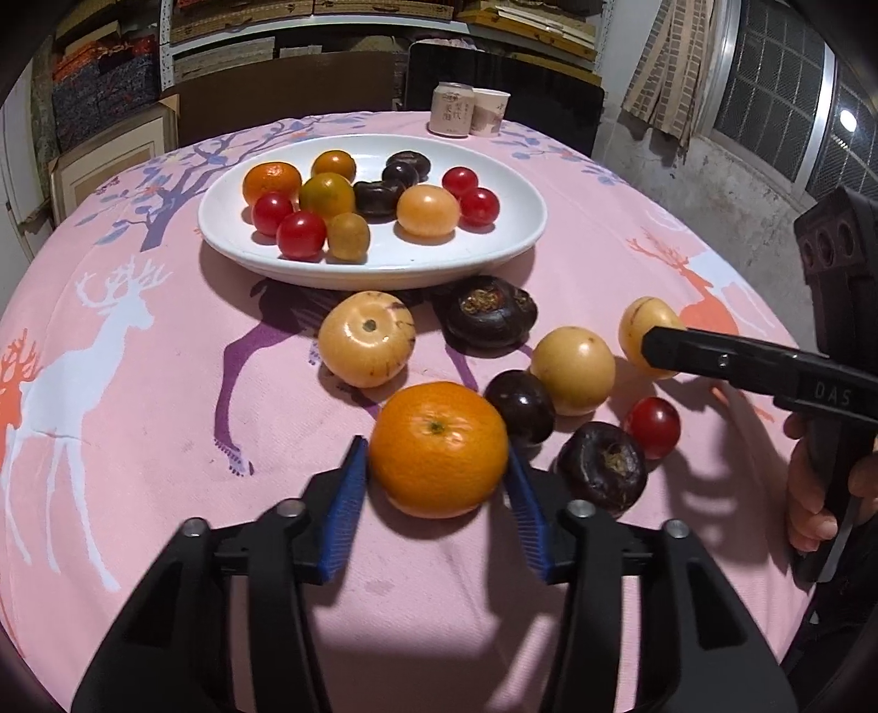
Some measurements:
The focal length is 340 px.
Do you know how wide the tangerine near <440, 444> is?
4.4 centimetres.
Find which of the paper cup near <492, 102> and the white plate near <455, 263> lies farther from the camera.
The paper cup.
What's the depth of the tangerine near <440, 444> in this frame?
9.5 centimetres.
